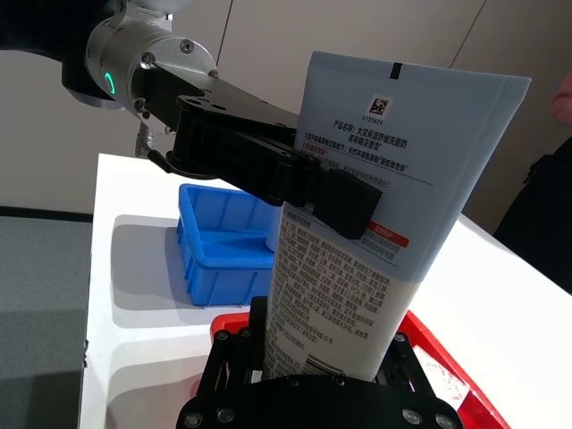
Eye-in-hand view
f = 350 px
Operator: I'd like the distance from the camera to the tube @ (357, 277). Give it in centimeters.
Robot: 13.1 centimeters
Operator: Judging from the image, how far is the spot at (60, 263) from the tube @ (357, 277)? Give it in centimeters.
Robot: 134.6 centimeters
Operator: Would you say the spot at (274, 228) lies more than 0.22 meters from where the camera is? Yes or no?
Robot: Yes
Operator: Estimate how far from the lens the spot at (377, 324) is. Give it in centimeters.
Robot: 13.1 centimeters
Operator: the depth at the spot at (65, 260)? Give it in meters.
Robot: 1.214 meters
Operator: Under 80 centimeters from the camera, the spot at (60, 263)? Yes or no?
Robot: No
